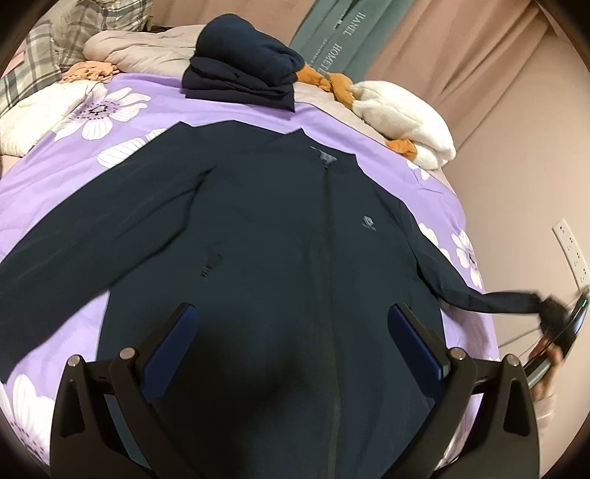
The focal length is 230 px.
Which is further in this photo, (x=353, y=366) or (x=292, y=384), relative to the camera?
(x=353, y=366)

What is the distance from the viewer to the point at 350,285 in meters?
0.325

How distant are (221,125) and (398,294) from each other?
1.508ft

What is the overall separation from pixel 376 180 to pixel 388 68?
0.957 m

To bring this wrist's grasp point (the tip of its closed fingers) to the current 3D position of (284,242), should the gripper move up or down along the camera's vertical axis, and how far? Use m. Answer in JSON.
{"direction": "up", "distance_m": 0.032}

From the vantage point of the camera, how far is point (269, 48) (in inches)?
17.09

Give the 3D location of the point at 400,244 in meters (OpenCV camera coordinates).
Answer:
(0.217, 0.008, 0.433)

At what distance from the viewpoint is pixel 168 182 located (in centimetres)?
26.1

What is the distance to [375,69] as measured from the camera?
97.9cm

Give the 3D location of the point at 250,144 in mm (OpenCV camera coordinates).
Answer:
(-87, -184, 401)

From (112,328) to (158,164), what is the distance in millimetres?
229

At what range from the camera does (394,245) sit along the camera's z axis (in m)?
0.418

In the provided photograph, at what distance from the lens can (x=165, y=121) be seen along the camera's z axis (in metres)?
0.358

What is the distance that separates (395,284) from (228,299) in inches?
11.00

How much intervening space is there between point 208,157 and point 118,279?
0.737 ft

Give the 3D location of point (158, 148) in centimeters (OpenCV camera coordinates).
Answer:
(-21.6, -14.5, 28.8)

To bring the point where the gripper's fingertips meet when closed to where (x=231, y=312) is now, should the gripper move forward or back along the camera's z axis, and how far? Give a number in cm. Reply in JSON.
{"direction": "forward", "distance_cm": 9.6}

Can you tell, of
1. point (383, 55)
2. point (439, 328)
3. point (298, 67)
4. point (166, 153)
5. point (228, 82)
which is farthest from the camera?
point (383, 55)

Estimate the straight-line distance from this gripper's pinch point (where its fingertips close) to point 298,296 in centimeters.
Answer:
15.1

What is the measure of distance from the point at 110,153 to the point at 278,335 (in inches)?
14.91

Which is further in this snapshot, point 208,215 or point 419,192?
point 419,192

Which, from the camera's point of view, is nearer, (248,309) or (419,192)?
(248,309)

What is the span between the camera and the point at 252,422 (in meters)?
0.162

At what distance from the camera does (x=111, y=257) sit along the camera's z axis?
18.3cm

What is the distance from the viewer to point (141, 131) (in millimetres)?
317

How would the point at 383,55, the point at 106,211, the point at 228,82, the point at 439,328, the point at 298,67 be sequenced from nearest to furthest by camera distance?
the point at 106,211 < the point at 439,328 < the point at 228,82 < the point at 298,67 < the point at 383,55

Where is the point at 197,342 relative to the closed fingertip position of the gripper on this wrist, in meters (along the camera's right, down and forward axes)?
(-0.095, 0.065, 0.060)
